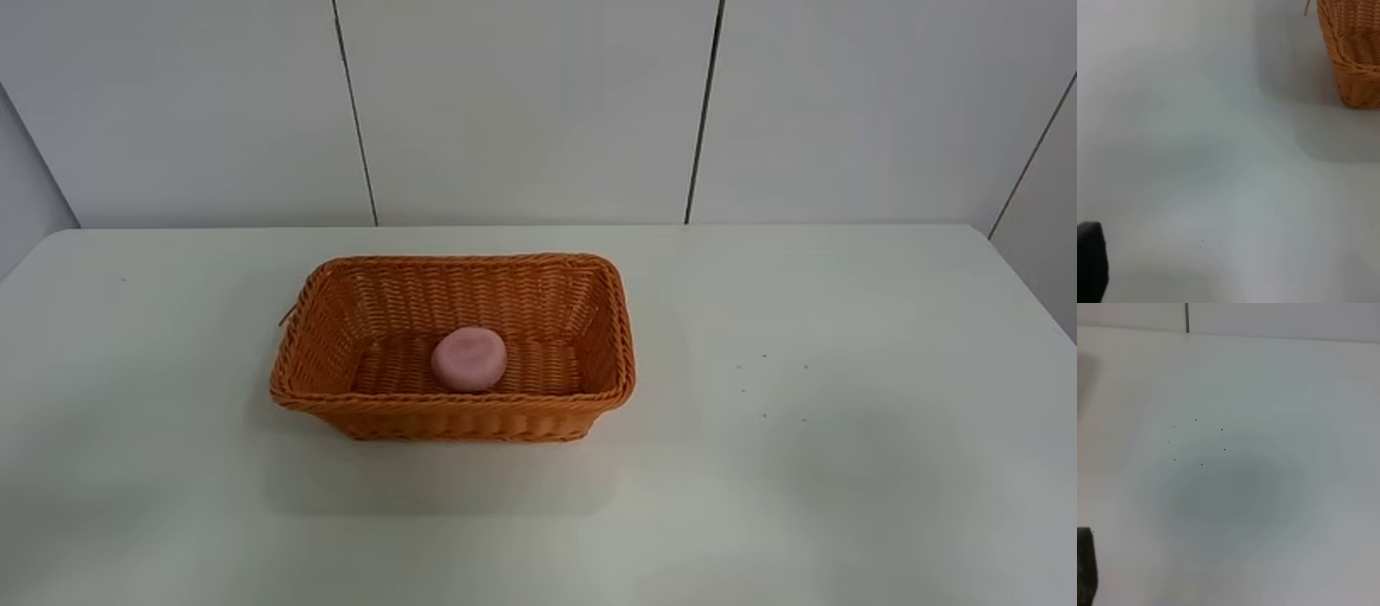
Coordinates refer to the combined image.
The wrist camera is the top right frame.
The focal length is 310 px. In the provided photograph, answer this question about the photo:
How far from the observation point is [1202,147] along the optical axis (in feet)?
1.333

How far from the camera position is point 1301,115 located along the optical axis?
42.7cm

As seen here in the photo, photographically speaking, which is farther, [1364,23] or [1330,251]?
[1364,23]

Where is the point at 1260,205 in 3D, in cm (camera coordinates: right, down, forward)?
(3.7, 6.3, 36.3)

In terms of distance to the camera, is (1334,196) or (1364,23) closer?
(1334,196)

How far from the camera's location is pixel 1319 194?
36.7 centimetres

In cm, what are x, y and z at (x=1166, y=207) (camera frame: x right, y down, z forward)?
(-7.1, 6.5, 36.7)

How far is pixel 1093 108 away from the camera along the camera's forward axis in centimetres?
44.5

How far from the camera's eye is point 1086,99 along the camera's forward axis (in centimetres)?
45.4

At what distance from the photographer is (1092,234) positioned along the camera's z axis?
95 millimetres

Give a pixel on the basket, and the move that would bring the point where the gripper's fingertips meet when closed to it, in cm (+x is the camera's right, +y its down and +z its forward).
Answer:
(1361,88), offset (14.8, -10.8, 26.4)

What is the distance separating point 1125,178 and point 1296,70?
0.953ft

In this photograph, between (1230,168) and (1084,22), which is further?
(1084,22)

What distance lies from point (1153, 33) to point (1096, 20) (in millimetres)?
107

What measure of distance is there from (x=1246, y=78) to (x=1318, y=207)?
22.1cm

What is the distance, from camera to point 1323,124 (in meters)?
0.418

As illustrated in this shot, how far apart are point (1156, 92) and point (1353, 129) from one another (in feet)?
0.925

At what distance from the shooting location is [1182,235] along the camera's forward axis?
0.349m
